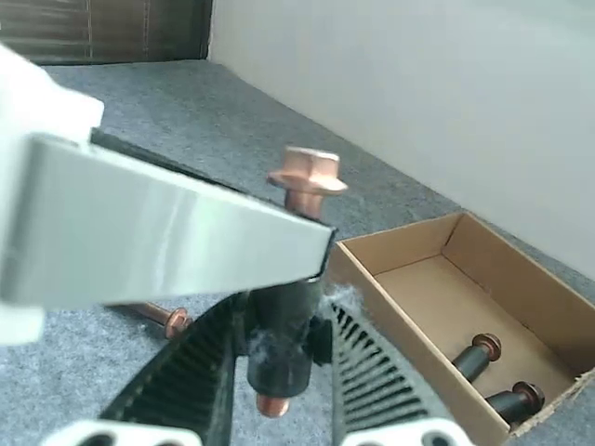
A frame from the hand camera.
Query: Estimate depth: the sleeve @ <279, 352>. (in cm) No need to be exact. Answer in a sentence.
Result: Relative to the camera, the sleeve @ <279, 352> sits at a depth of 11cm.
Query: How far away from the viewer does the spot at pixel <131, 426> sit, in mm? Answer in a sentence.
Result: The spot at pixel <131, 426> is at a depth of 73mm.
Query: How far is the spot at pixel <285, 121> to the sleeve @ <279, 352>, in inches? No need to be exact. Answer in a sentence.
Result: As the crow flies, the spot at pixel <285, 121> to the sleeve @ <279, 352> is 22in.
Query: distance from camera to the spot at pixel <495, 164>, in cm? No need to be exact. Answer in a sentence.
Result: From the viewpoint of this photo, the spot at pixel <495, 164> is 46cm away.
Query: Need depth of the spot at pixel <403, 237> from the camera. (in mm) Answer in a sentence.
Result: From the viewpoint of this photo, the spot at pixel <403, 237> is 349mm away.
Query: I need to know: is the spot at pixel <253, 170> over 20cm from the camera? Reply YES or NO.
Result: YES
